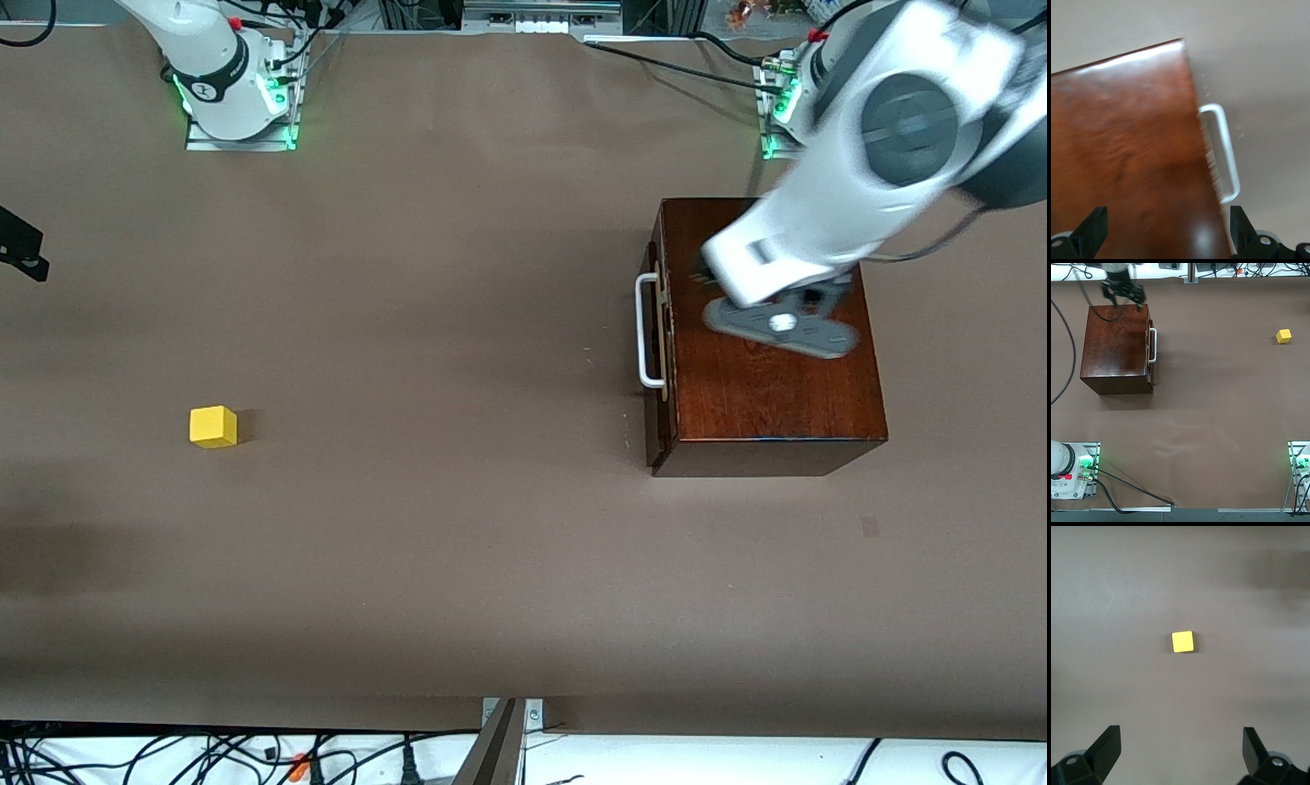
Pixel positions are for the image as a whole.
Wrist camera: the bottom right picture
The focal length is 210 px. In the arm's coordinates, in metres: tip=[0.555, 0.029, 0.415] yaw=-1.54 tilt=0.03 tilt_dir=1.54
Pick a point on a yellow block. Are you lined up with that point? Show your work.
Yellow block: pixel (1182, 641)
Going straight down, the gripper lands at: (1196, 660)
Gap right in the picture ≈ -0.033 m
Gap up in the picture ≈ 0.057 m
Picture right, in the arm's axes = (cos(yaw), sin(yaw)) = (cos(-1.54), sin(-1.54)) = (0.031, -1.000)
Picture up, in the arm's axes = (-sin(yaw), cos(yaw)) = (1.000, 0.031)
Move = gap right * picture right + gap up * picture up = -0.033 * (0.031, -1.000) + 0.057 * (1.000, 0.031) = (0.056, 0.035) m
Goal = tip + move = (0.555, 0.029) + (0.056, 0.035) = (0.611, 0.064) m
Length of the move = sqrt(0.056^2 + 0.035^2) = 0.066 m
Lined up (within 0.02 m)? 0.066 >= 0.02, so no
